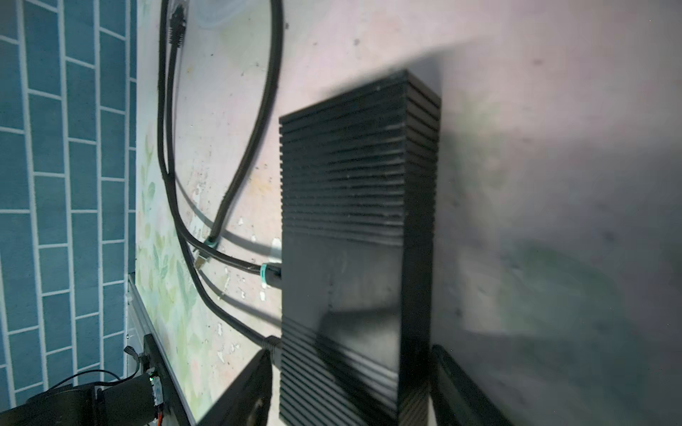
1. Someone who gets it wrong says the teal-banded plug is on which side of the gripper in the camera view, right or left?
Right
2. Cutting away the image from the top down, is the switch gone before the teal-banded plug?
Yes
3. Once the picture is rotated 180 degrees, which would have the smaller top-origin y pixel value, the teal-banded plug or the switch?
The teal-banded plug
